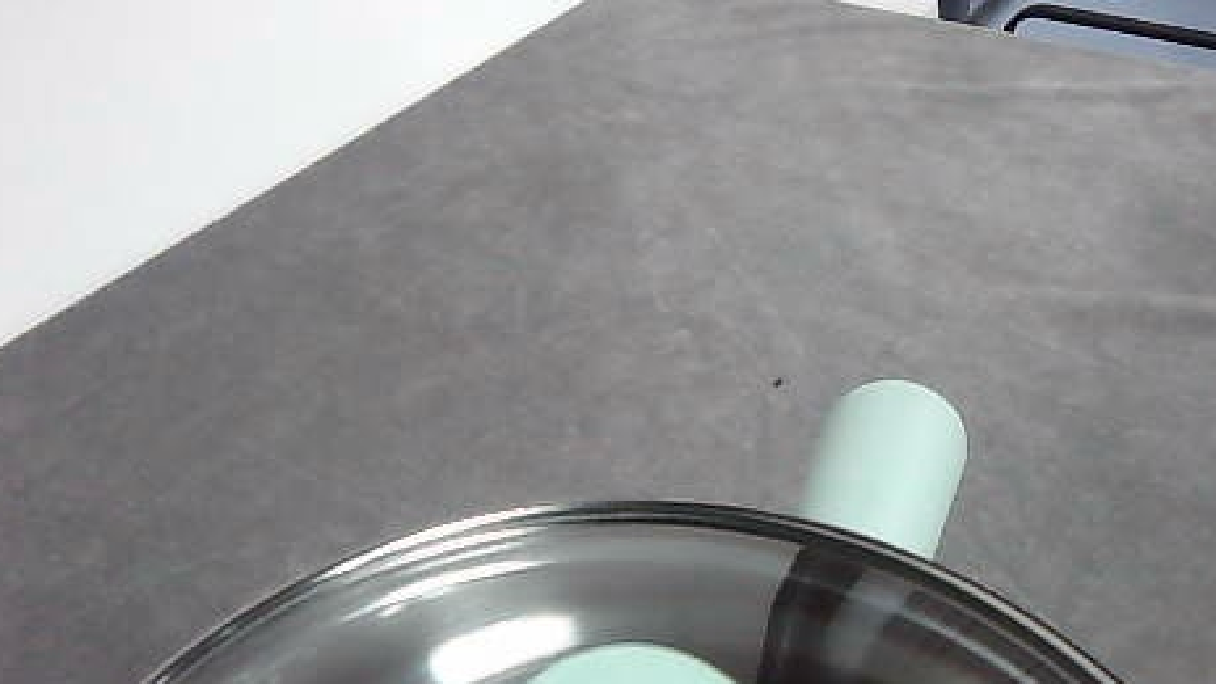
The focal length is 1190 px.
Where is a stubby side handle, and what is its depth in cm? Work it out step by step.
Position in the image: (887, 462)
Edge pixels: (821, 437), (960, 483)
Span in pixels = √((960 - 821)² + (483 - 437)²) = 146 px
True span ≈ 3.1 cm
Distance from the camera = focal length × true span / span in pixels = 1190 × 3.1 / 146 = 25.3 cm
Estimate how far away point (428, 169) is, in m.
0.605
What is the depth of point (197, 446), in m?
0.444
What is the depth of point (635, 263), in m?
0.534
